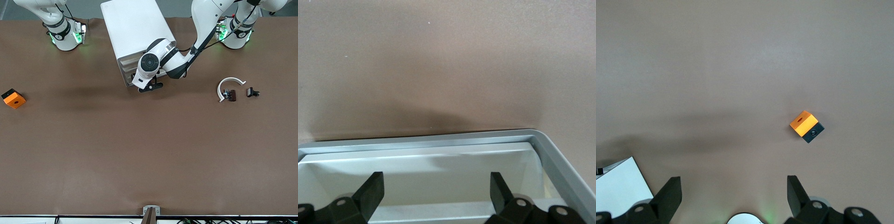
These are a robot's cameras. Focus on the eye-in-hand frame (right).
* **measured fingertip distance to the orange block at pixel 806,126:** 44.6 cm
